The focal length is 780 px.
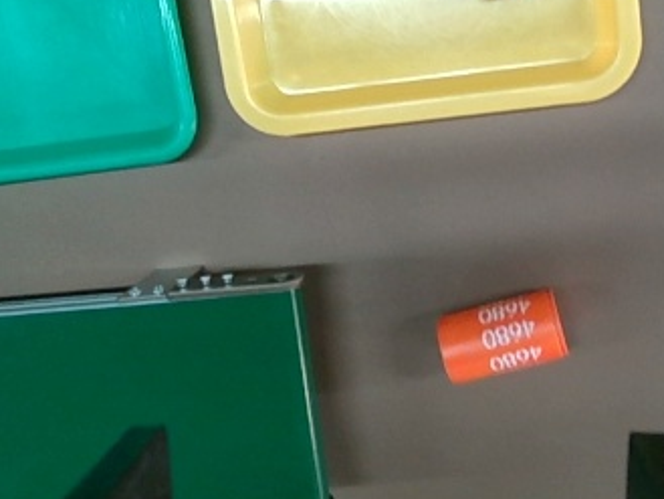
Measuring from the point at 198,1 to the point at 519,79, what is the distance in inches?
8.59

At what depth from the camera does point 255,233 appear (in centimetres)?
55.8

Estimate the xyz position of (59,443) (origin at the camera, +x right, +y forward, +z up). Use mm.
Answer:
(-171, 547, -122)

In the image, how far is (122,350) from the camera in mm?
522

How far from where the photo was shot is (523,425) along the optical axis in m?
0.557

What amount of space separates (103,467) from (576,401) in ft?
1.503

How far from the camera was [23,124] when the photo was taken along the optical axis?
569mm

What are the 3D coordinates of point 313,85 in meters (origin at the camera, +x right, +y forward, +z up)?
(-0.012, 0.524, 0.110)

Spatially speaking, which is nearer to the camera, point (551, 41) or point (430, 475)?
point (551, 41)

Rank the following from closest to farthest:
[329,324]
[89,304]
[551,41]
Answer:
[551,41]
[89,304]
[329,324]

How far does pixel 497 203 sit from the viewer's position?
0.518 metres

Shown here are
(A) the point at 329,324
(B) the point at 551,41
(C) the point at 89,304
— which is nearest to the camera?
(B) the point at 551,41

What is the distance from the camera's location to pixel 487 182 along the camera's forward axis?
51.6 cm

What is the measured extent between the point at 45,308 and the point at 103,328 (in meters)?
0.041

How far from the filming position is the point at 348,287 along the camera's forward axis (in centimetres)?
55.5

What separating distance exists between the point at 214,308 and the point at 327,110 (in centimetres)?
14.2

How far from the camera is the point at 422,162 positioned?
0.521 metres

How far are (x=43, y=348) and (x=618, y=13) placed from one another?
0.416m

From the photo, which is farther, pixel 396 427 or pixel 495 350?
pixel 396 427

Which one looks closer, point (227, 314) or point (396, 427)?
point (227, 314)

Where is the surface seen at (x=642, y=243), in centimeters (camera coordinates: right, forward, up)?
(20.9, 50.6, 0.3)

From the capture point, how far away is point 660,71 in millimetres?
474

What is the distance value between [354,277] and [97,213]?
0.185m
